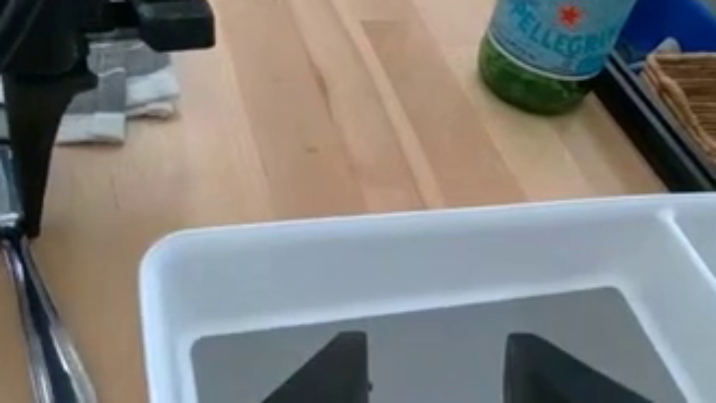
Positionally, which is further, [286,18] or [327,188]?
[286,18]

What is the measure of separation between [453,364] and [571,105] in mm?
224

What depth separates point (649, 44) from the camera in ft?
6.701

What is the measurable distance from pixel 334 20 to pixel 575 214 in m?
0.240

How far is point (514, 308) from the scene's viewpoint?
0.331 meters

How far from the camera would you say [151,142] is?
37.3 cm

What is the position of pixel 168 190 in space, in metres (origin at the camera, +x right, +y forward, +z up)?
(-0.092, 0.351, 0.005)

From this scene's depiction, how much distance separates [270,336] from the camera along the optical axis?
294 mm

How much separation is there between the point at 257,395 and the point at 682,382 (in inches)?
7.51

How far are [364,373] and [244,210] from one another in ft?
0.870

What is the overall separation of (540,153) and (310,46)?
159 millimetres

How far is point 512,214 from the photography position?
31.1 cm

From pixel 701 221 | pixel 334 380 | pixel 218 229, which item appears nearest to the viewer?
pixel 334 380

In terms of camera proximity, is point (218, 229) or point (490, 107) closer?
point (218, 229)

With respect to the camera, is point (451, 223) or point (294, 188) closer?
point (451, 223)

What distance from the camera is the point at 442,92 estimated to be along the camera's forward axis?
45.4 centimetres

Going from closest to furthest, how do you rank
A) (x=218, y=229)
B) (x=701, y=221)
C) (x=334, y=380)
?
(x=334, y=380)
(x=218, y=229)
(x=701, y=221)

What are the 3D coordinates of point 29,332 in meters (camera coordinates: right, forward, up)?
(-0.129, 0.279, -0.051)

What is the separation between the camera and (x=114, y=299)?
11.84 inches

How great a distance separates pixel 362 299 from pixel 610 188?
0.188 m

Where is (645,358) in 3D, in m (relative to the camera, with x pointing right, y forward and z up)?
(0.133, 0.323, -0.072)

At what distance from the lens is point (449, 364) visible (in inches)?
11.84

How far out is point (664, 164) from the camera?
43.2 centimetres
